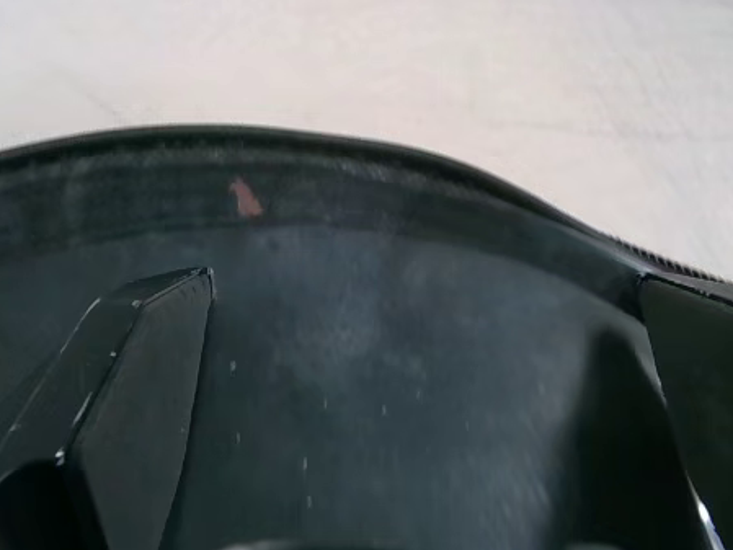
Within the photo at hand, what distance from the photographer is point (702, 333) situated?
8.5 cm

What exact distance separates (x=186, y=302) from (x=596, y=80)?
0.13 meters

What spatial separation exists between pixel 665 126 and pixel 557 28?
0.147ft

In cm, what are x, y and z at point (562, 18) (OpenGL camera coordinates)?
(5.8, 7.6, -18.5)

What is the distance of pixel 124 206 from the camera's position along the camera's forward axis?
0.379 ft

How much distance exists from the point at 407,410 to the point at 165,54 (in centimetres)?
11.7

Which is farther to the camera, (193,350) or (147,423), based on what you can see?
(193,350)

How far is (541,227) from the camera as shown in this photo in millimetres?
116

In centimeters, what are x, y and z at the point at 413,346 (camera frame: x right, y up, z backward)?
(0.8, -1.2, -10.7)

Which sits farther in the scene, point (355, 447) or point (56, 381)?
point (355, 447)

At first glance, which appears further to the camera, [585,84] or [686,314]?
[585,84]

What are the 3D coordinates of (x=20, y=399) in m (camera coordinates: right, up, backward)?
(-0.034, -0.012, -0.064)

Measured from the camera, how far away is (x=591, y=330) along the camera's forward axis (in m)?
0.11

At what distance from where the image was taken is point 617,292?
11.1 centimetres

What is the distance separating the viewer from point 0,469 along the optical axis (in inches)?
2.27

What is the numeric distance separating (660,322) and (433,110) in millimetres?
84

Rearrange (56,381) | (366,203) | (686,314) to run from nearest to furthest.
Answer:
(56,381) < (686,314) < (366,203)

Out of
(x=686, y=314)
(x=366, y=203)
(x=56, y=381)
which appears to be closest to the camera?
(x=56, y=381)

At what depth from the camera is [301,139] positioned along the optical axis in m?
0.12

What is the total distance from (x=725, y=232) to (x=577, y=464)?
0.08 meters

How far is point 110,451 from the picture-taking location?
0.07m

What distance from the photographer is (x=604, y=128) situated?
160mm

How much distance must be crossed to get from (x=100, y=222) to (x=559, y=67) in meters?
0.12
